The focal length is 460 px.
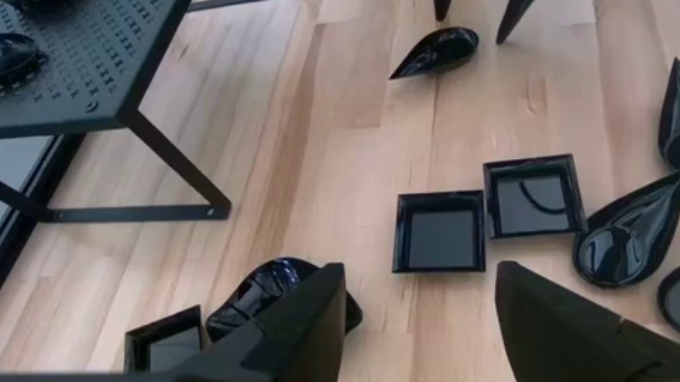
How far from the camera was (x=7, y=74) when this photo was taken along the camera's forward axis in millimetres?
351

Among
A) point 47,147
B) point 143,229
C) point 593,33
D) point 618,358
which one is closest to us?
point 618,358

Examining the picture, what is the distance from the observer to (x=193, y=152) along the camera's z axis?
18.09 inches

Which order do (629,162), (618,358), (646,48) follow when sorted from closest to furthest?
(618,358) → (629,162) → (646,48)

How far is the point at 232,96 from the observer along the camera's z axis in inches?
19.27

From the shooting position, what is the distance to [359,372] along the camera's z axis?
29.2cm

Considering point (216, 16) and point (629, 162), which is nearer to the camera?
point (629, 162)

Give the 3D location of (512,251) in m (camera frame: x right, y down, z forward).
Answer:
(0.118, 0.041, 0.300)

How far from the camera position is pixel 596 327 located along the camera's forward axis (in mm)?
67

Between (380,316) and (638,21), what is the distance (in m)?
0.330

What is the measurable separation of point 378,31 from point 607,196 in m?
0.279

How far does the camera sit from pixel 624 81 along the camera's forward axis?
1.126 ft

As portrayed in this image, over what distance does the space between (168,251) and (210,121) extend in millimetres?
144

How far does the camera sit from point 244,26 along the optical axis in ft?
1.817

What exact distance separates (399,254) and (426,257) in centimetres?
1.9

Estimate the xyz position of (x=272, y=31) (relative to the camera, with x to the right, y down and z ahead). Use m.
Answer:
(-0.074, -0.179, 0.529)

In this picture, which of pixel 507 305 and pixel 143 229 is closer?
pixel 507 305

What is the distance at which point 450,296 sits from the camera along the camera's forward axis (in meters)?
0.298

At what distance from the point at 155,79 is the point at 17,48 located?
0.627 ft

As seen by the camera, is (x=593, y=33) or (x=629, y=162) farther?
(x=593, y=33)

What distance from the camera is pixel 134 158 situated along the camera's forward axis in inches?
19.06

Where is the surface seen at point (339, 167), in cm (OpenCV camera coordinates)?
(0.0, -2.0, 39.0)

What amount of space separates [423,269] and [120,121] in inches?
8.42
